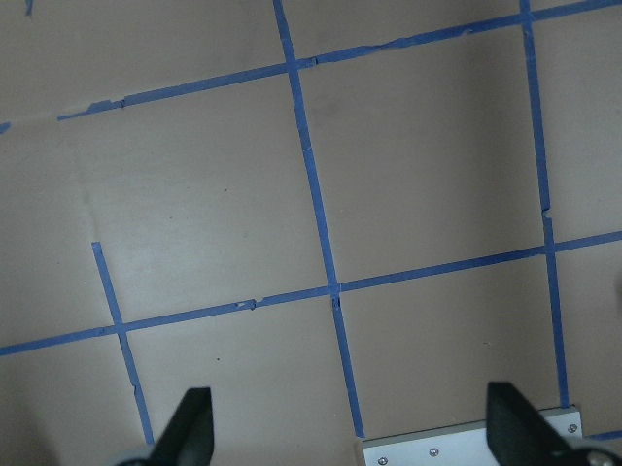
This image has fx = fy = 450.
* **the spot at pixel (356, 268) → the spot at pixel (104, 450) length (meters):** 0.378
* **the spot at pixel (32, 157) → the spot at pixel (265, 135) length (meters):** 0.251
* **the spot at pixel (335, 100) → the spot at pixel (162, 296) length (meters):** 0.286
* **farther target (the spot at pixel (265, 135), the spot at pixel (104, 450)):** spot at pixel (104, 450)
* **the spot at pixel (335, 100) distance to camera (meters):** 0.466
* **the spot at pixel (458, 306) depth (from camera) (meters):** 0.506
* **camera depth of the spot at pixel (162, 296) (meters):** 0.508
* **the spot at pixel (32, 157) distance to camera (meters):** 0.480
